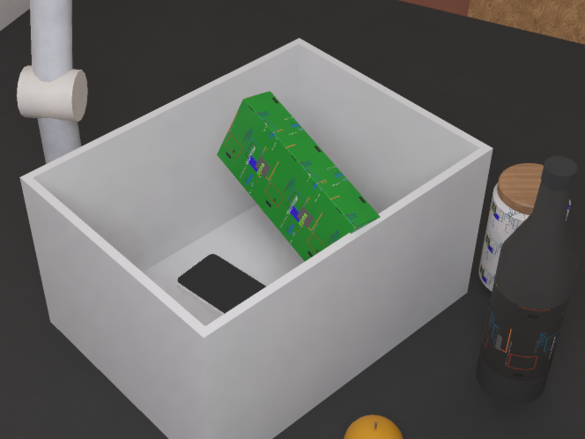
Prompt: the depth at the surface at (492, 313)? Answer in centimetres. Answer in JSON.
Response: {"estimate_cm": 107}

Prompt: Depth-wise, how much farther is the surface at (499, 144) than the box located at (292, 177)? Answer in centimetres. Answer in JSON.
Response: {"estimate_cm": 43}

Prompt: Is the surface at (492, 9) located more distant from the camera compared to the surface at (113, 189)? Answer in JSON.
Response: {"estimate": true}

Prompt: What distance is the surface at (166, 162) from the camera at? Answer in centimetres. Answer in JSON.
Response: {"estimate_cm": 119}

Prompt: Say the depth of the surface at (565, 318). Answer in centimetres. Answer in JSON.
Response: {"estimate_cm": 122}

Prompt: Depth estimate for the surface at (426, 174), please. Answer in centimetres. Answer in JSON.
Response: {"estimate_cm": 119}

